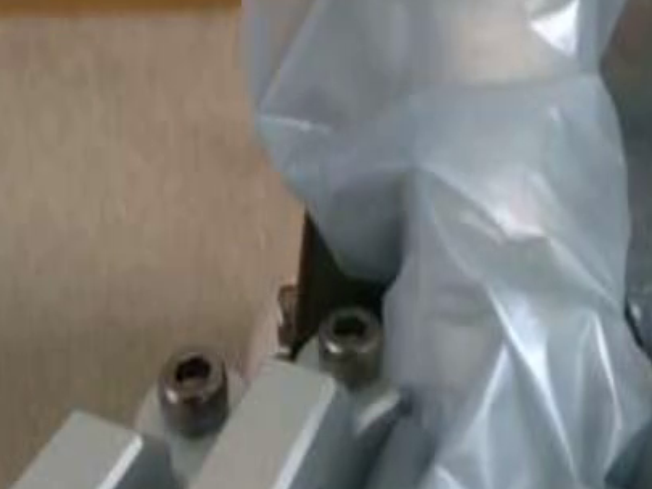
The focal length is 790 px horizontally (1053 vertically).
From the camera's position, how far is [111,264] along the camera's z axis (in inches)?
16.48

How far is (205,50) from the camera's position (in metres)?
0.468

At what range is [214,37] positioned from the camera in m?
0.473

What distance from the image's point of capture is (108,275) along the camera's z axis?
416mm

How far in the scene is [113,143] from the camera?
1.433 feet

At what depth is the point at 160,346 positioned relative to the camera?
41.3 cm

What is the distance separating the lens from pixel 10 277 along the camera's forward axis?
0.404 m

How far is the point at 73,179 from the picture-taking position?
0.426 meters

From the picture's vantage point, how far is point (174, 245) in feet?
1.409
